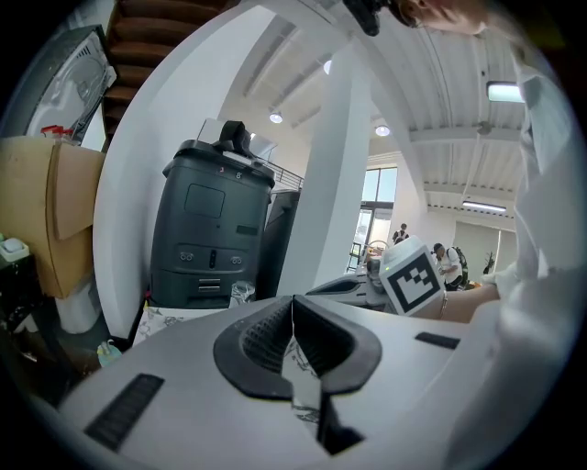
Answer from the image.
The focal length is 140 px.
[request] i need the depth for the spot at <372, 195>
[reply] It's roughly 520.5 centimetres from the lens.
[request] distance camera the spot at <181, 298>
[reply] Estimated at 49.3 centimetres.
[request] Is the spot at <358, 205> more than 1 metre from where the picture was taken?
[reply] No.
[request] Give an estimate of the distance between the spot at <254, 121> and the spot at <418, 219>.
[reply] About 669.6 centimetres, straight-line.
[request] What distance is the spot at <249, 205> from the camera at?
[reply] It's 65.1 centimetres away.
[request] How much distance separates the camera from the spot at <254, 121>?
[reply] Maybe 435.1 centimetres.
